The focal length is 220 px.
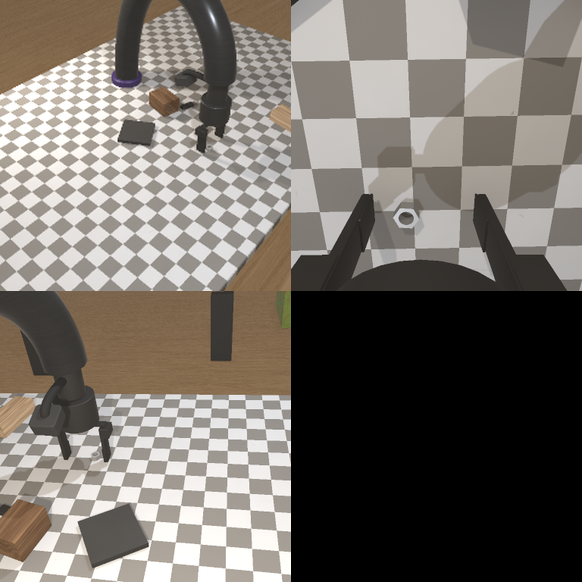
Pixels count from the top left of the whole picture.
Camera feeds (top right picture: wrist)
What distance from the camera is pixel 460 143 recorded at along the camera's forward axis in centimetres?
14.7

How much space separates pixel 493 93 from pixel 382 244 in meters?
0.138

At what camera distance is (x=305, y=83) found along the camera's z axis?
131mm

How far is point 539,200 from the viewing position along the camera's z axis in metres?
0.163

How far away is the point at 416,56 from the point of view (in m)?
0.129

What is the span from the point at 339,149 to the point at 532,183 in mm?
136

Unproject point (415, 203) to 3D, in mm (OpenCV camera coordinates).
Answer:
(-15, 43, 159)

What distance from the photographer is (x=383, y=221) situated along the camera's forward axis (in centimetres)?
16.3

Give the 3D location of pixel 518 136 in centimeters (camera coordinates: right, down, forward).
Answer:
(5.4, -0.6, 14.8)

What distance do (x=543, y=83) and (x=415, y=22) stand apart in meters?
0.085

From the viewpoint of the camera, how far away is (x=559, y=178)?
0.159m

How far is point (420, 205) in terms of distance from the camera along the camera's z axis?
0.525 feet

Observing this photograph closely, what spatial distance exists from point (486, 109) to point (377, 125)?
71mm

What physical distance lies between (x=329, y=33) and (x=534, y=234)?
7.77 inches

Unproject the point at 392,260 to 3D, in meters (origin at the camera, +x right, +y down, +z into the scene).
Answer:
(-0.035, 0.093, 0.174)

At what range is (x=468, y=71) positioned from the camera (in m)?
0.134

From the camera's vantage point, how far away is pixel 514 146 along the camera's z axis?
150 mm
